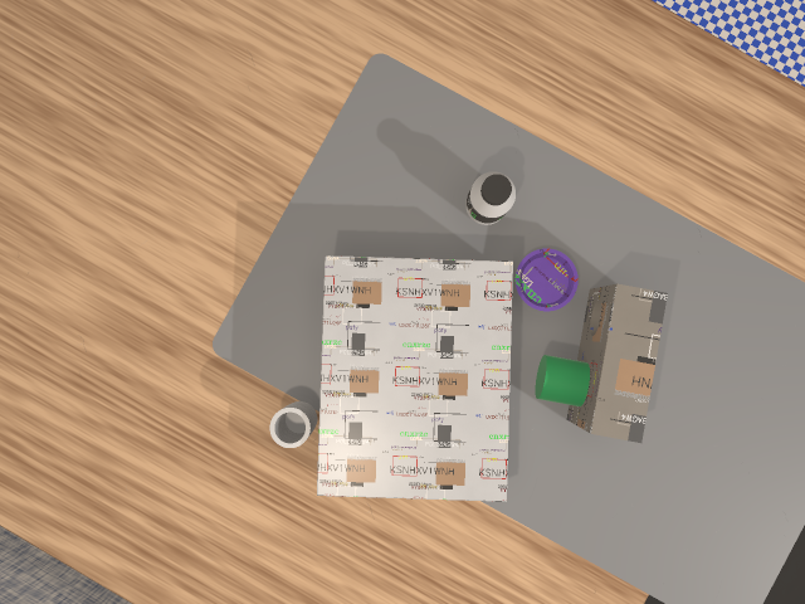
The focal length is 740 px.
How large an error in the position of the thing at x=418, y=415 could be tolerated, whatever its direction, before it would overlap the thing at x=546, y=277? 14 millimetres
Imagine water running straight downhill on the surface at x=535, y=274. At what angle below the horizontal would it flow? 0°
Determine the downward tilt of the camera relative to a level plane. 88°
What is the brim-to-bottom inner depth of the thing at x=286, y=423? 66 millimetres
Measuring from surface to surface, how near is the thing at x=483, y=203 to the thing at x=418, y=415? 48 millimetres
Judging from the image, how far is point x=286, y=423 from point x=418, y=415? 168 millimetres
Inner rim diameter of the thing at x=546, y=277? 61 millimetres
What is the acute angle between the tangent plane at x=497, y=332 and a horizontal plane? 0°
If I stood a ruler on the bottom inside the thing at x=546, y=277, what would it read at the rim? 9 millimetres
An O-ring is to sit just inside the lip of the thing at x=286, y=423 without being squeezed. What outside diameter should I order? 32 millimetres
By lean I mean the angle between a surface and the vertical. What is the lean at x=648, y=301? 90°
